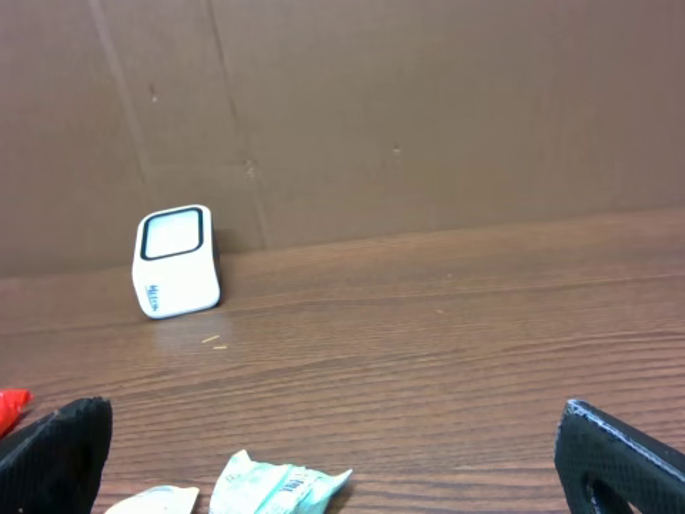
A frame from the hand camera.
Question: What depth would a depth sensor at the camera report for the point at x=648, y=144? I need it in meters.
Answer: 0.57

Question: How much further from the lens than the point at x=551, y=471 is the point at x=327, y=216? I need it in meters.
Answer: 0.35

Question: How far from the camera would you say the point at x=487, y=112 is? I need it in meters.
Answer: 0.56

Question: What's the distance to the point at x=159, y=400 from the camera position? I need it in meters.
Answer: 0.39

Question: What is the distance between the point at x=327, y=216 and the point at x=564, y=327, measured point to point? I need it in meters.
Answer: 0.33

